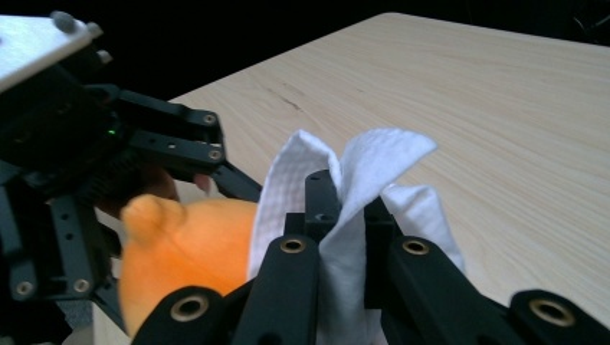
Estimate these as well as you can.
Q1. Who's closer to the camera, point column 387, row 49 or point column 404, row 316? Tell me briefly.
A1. Point column 404, row 316 is nearer.

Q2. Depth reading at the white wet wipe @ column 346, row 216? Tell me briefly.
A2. It's roughly 7.4 centimeters from the lens.

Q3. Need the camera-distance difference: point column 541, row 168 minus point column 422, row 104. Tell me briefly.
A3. Roughly -10.4 centimeters.

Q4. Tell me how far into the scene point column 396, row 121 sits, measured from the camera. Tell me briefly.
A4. The camera is 34.1 centimeters from point column 396, row 121.

